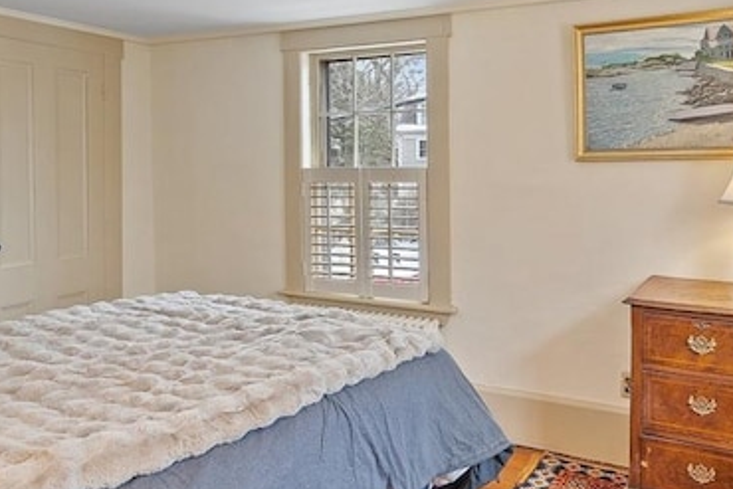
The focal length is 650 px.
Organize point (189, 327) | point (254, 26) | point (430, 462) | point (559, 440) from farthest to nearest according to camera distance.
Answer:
point (254, 26) > point (559, 440) > point (189, 327) > point (430, 462)

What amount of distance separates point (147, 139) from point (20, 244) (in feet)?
3.27

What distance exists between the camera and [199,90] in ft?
13.9

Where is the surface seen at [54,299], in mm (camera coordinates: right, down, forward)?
(-1743, 292, 4118)

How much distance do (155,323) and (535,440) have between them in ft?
6.03

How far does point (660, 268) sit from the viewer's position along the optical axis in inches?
110

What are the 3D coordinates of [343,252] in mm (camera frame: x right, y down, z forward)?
(-113, 36, 3821)

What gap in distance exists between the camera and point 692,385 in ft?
7.40

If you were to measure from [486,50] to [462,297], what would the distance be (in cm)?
128

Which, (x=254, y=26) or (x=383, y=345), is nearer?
(x=383, y=345)

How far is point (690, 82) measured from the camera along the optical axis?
2.63 meters

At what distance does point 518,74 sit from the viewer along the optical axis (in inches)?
122

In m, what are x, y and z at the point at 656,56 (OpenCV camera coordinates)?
(1.29, -0.84, 2.69)

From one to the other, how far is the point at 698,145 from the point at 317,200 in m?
2.10

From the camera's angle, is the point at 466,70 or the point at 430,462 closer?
the point at 430,462

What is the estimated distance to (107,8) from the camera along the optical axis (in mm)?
3563

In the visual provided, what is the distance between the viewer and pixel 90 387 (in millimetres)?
1949

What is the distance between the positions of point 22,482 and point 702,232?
8.19 ft

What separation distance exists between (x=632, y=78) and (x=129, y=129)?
3.13m

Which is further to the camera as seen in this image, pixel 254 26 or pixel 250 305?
pixel 254 26

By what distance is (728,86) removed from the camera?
2542 millimetres

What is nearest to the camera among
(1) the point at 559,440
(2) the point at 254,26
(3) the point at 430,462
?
(3) the point at 430,462

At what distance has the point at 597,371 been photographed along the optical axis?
3024 mm
